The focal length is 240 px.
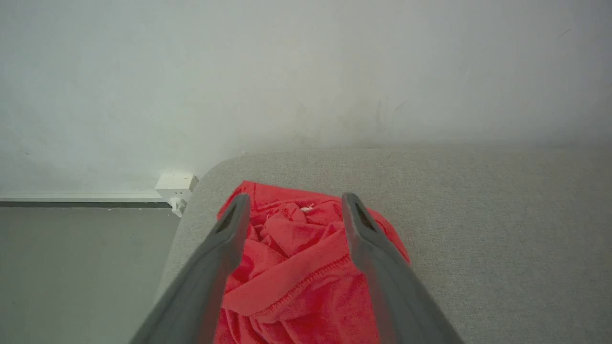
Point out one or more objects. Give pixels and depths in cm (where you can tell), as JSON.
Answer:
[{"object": "white socket", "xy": [176, 184]}, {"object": "floor", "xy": [81, 267], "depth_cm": 64.1}, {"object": "wall", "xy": [306, 72], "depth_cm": 37.4}]

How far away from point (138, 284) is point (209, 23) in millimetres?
661

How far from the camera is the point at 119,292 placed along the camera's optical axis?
598mm

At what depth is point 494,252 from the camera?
0.813 feet

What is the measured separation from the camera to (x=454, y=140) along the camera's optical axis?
1.488 feet

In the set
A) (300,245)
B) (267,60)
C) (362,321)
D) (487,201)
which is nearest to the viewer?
(362,321)

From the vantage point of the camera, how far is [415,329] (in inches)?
1.97

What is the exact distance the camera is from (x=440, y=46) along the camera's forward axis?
320mm

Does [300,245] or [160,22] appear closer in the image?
[300,245]

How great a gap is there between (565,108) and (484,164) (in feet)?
0.632

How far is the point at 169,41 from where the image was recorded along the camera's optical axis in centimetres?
35.2

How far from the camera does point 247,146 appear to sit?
20.86 inches

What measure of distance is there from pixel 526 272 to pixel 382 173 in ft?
0.609

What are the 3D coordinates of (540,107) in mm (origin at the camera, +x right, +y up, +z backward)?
(391, 98, -375)

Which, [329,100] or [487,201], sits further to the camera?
[329,100]

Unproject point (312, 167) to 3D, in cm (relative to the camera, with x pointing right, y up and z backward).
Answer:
(1.1, -0.3, -35.7)

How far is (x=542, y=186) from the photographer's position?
12.29 inches

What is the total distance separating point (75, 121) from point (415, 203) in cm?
70.8
